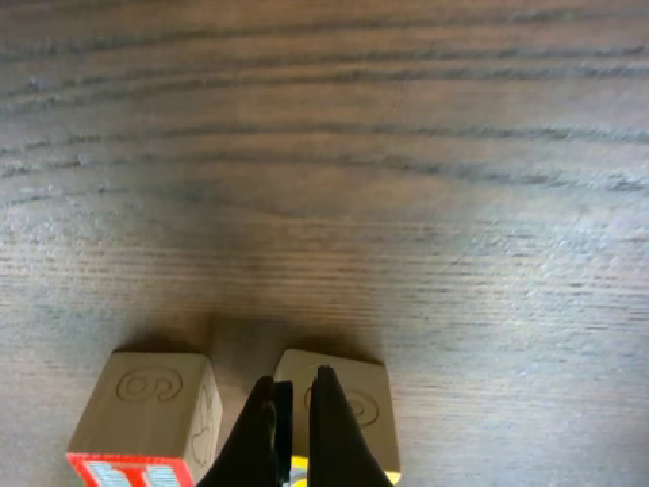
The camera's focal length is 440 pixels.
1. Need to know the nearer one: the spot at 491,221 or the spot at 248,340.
The spot at 491,221
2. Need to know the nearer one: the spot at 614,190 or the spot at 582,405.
The spot at 614,190
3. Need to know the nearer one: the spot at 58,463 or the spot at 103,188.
The spot at 103,188
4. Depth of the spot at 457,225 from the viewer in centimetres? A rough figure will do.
Roughly 9 cm
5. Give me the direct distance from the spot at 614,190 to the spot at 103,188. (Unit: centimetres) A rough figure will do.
Roughly 10 cm
